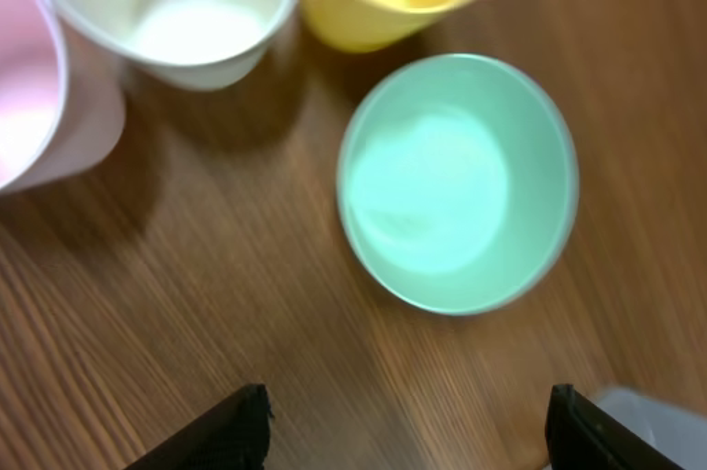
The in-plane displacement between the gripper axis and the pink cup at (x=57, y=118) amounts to 9 centimetres to the left and 5 centimetres up.
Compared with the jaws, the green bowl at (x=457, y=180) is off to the right.
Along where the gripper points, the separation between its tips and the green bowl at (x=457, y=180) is 18 centimetres.
